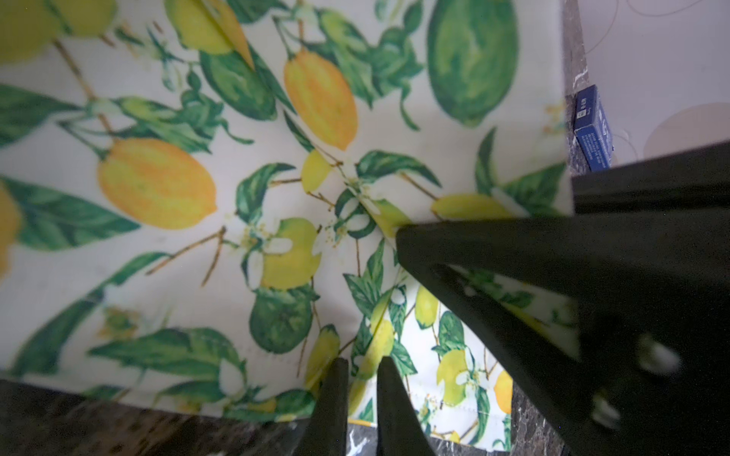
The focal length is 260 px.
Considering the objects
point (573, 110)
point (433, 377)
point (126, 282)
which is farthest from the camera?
point (573, 110)

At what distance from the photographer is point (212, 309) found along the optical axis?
70 millimetres

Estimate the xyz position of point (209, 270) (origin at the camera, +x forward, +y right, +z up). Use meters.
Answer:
(0.070, -0.042, -0.011)

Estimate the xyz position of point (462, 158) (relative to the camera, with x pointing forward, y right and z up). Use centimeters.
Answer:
(6.3, 2.5, 1.6)

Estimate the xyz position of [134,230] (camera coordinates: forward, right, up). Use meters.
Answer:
(0.061, -0.055, -0.001)

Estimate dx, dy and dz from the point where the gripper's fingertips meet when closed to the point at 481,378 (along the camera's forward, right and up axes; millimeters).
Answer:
(45, 66, -25)

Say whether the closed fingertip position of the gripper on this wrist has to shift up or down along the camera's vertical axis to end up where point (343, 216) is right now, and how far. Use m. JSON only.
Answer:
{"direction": "up", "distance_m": 0.055}

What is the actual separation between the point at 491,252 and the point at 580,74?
16.93 inches

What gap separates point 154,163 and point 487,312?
10.0cm

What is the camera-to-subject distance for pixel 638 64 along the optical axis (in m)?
0.379

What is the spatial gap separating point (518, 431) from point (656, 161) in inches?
8.16

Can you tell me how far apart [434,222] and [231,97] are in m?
0.070

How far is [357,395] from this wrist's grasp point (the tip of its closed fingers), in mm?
9

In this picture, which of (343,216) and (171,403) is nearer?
(171,403)

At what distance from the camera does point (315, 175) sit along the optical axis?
0.297ft

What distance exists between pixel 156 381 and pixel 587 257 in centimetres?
9.9

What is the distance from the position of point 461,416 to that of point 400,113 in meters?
0.139

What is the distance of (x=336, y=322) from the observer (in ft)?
0.303

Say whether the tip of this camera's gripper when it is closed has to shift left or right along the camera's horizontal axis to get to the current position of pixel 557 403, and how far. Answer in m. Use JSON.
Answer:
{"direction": "right", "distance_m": 0.051}

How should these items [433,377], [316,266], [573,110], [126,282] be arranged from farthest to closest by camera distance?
[573,110], [433,377], [316,266], [126,282]

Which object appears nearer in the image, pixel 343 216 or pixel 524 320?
pixel 524 320

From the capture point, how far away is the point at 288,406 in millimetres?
82

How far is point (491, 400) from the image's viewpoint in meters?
0.142

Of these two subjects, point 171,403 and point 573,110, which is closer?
point 171,403

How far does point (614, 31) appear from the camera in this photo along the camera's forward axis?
1.267ft

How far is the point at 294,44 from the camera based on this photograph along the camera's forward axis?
0.064 meters

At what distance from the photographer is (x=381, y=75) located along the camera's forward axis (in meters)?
0.059
